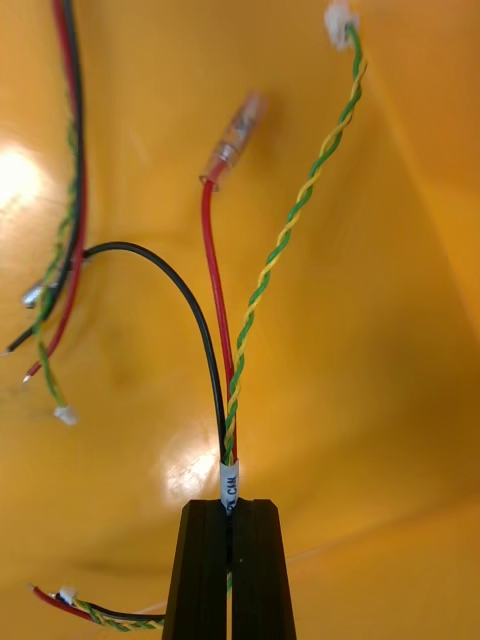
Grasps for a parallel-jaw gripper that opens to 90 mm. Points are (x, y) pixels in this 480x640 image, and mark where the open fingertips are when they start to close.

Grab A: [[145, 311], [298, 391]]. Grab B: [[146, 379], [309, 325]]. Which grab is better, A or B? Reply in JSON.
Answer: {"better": "B", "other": "slips"}

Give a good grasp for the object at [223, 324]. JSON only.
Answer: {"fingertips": [[171, 355], [277, 336]]}

